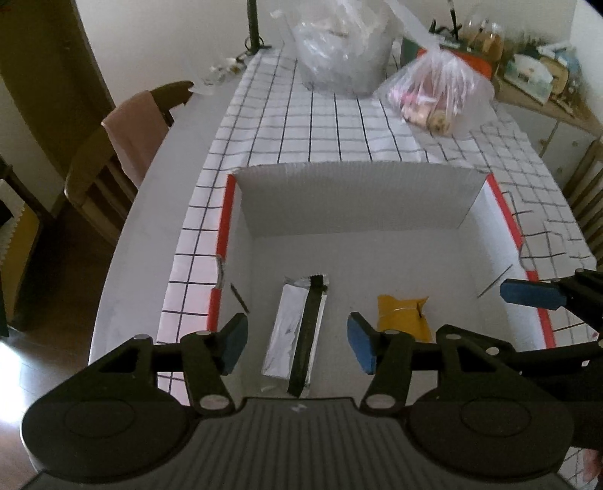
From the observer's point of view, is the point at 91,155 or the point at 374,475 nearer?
the point at 374,475

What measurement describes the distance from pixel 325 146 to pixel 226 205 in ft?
0.838

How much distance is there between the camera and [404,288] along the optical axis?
302 mm

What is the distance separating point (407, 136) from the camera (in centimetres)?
42.7

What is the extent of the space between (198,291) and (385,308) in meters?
0.208

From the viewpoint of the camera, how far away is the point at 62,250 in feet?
4.302

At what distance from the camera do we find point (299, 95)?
21.24 inches

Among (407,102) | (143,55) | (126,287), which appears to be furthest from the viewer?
(143,55)

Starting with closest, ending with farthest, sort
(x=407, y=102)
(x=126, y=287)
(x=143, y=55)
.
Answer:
(x=126, y=287) → (x=407, y=102) → (x=143, y=55)

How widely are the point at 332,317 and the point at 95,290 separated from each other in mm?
1442

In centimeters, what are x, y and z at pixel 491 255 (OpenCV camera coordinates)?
(20.6, 1.1, 25.7)

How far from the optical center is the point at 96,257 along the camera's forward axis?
130.1cm

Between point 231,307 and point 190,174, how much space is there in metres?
0.280

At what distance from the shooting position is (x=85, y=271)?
124.7cm

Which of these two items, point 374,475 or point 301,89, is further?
point 301,89

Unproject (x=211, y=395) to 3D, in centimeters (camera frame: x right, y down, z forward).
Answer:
(-2.2, 3.8, 6.1)

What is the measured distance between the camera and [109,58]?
2.214 ft

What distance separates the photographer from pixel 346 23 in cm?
42.5

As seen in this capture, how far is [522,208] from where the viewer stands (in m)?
0.351

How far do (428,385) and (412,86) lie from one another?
470 mm

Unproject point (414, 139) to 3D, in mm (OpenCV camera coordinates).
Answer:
(186, -174, 421)

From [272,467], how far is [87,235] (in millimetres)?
1883

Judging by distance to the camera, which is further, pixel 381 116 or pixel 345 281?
pixel 381 116
